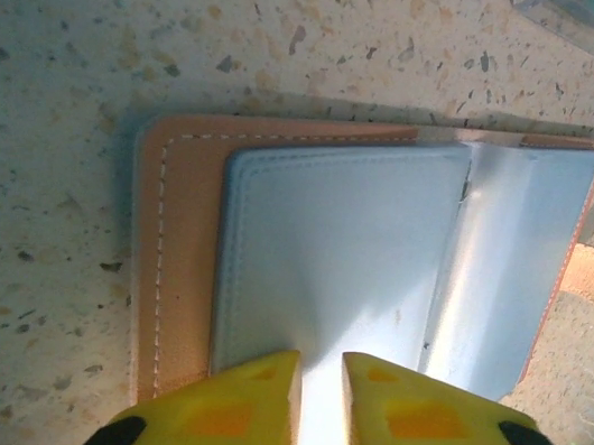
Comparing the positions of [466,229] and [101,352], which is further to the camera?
[466,229]

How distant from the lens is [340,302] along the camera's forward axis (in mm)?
93

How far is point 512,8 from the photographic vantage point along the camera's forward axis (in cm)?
10.2

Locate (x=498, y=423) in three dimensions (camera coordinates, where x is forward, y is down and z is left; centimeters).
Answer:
(6.1, 2.9, -2.9)

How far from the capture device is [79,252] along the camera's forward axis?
68 millimetres

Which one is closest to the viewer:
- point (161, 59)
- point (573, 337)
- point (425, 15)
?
point (161, 59)

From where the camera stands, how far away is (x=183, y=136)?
6.5cm

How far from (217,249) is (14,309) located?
0.102 feet

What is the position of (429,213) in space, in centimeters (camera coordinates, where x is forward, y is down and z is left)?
(10.0, -0.2, -3.1)

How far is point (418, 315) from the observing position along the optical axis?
0.372ft

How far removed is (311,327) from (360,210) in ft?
0.087

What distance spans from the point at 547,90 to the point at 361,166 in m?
0.078

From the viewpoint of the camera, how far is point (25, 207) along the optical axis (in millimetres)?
62

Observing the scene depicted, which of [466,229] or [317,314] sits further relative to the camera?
[466,229]

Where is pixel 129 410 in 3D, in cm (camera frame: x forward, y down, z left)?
(6.8, 2.9, 2.6)

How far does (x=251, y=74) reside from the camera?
7.3cm

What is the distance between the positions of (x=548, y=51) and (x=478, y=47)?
0.105ft

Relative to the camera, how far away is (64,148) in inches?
2.43

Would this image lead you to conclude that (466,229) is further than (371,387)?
Yes

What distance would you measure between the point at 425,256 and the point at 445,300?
0.076 feet

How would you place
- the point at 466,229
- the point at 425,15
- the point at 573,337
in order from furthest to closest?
1. the point at 573,337
2. the point at 466,229
3. the point at 425,15

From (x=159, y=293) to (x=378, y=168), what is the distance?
0.046 metres

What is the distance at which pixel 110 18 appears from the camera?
0.193 ft
